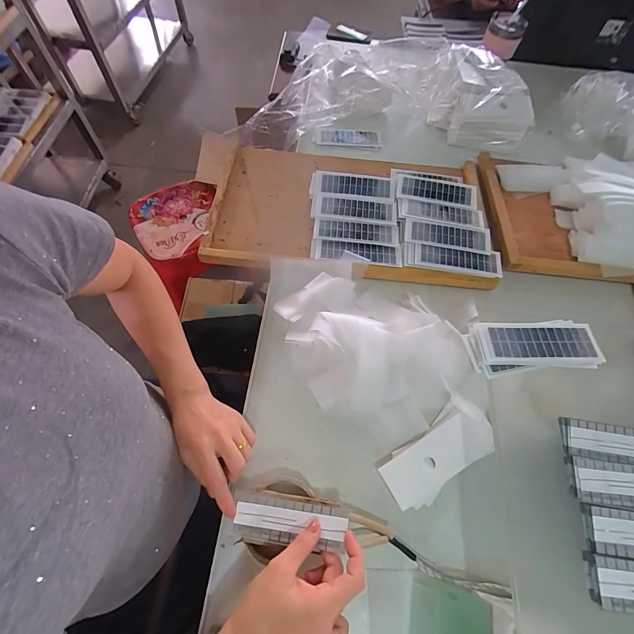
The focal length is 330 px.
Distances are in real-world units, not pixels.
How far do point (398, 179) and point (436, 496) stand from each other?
533 mm

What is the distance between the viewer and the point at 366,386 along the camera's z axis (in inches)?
17.84

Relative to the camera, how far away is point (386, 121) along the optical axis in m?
0.765

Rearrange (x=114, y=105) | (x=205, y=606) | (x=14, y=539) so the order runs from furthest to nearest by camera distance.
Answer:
(x=114, y=105), (x=205, y=606), (x=14, y=539)

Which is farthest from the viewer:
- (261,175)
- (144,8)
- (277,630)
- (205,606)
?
(144,8)

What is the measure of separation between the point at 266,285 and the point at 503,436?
65.8 centimetres

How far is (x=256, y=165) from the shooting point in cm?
65.9

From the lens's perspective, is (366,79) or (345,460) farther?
(366,79)

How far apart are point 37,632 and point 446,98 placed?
37.79 inches

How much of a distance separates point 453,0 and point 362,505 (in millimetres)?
1788

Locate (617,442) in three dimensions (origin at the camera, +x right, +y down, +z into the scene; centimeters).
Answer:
(32.8, 13.8, 35.6)

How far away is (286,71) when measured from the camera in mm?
1135

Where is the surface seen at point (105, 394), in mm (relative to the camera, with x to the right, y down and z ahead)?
(-169, 62, 261)

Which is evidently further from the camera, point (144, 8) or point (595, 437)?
point (144, 8)

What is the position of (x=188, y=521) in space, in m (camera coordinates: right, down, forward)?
(-0.166, 0.263, 0.421)

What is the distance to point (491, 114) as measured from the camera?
0.688 metres

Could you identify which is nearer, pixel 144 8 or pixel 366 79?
pixel 366 79

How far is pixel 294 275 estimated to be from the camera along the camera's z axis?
53.0cm

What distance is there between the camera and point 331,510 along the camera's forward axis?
14.12 inches

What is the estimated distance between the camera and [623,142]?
73.9 cm

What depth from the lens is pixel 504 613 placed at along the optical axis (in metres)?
0.321

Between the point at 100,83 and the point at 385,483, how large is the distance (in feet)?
7.220

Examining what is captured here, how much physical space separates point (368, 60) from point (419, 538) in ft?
2.722
